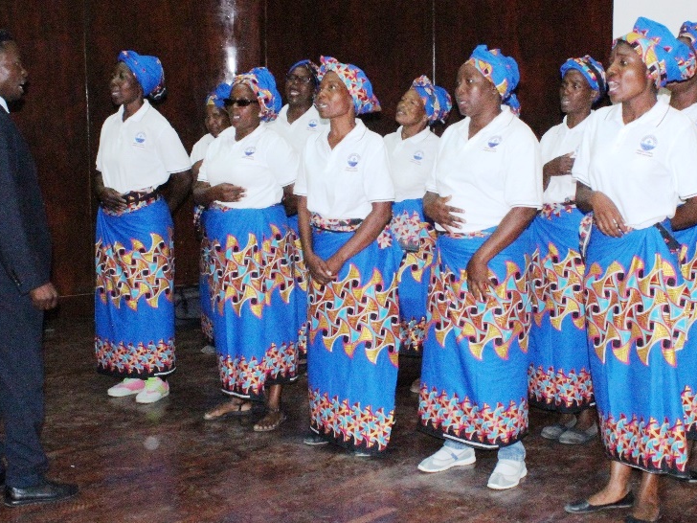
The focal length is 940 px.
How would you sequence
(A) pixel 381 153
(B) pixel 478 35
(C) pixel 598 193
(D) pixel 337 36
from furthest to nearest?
1. (D) pixel 337 36
2. (B) pixel 478 35
3. (A) pixel 381 153
4. (C) pixel 598 193

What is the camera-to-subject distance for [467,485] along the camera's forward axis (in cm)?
394

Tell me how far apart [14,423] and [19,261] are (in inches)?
25.3

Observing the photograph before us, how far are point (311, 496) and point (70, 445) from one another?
1.36 meters

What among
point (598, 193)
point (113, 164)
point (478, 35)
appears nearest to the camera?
point (598, 193)

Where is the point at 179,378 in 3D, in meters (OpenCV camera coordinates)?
(-1.06, 0.73, 5.86)

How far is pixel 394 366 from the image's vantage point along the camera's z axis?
4.25 meters

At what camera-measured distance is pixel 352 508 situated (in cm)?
367

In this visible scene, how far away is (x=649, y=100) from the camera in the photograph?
339cm

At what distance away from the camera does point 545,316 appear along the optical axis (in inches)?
180

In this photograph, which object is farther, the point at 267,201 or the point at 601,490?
the point at 267,201

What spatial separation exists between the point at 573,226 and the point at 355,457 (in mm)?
1479

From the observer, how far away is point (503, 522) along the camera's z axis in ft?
11.6

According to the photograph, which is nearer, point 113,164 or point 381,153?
point 381,153

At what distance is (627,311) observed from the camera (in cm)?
339

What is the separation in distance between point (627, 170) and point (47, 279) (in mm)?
2179

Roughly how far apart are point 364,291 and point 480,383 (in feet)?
2.17

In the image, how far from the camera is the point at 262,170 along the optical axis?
4.66 m

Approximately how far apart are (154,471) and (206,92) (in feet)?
16.0

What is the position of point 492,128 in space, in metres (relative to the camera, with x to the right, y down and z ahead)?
(0.59, -0.54, 3.82)

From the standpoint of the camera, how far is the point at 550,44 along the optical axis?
5.79 metres

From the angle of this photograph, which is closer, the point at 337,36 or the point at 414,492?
the point at 414,492

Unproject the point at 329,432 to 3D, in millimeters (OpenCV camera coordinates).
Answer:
(-87, 793, 4352)
